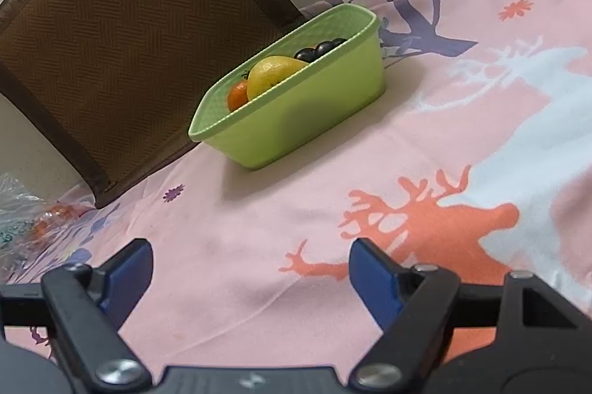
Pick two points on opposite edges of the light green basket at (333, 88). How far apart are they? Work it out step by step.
Actual size ≈ 15.1 cm
Opposite edges: (208, 144), (378, 38)
Size in the image = √((378 - 208)² + (144 - 38)²) = 200 px
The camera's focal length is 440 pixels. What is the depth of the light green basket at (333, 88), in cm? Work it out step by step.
Distance = focal length × actual size / size in the image = 440 × 15.1 / 200 = 33.2 cm
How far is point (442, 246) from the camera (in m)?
0.166
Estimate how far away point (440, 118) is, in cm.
24.7
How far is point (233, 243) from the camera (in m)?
0.280
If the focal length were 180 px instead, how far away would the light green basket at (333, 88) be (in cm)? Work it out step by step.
Distance = focal length × actual size / size in the image = 180 × 15.1 / 200 = 13.6 cm
